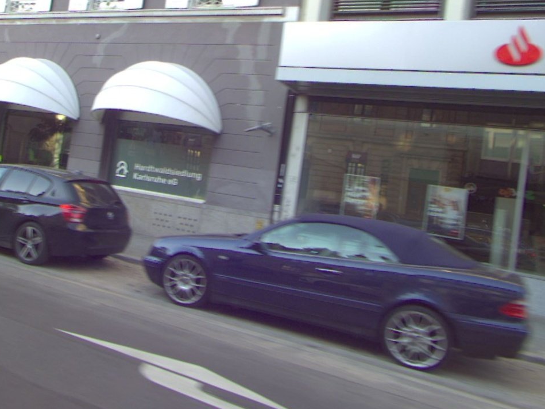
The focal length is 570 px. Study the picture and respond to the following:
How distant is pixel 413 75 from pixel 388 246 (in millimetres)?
4321

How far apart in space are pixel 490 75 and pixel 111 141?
327 inches

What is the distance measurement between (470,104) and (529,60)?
1376 mm

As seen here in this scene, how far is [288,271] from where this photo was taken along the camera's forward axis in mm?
6595

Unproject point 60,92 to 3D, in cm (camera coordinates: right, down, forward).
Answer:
(-517, -261, 1309)

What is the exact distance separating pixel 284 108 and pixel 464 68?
353 centimetres

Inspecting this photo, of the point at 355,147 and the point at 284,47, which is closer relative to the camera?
the point at 284,47

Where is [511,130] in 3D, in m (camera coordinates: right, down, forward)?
(4.01, -1.24, 10.46)

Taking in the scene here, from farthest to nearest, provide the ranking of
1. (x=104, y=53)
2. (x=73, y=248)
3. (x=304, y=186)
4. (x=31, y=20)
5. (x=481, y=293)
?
(x=31, y=20), (x=104, y=53), (x=304, y=186), (x=73, y=248), (x=481, y=293)

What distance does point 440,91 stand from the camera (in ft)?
33.3

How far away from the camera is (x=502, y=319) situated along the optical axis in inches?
234

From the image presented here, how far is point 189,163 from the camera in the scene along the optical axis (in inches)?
500

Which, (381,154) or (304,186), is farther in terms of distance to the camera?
(381,154)

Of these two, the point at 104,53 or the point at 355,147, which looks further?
the point at 355,147

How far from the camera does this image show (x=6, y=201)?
319 inches

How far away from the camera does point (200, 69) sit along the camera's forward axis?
12.4 metres

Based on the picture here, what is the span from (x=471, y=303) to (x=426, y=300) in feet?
1.32

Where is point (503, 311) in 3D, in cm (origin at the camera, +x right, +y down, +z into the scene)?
(217, 97, 600)

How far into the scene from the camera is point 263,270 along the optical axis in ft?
21.9

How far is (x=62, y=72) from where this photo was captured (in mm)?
13553

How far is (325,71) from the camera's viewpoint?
33.8ft

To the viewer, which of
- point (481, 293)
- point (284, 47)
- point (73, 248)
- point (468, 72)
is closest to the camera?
point (481, 293)

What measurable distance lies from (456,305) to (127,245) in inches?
193
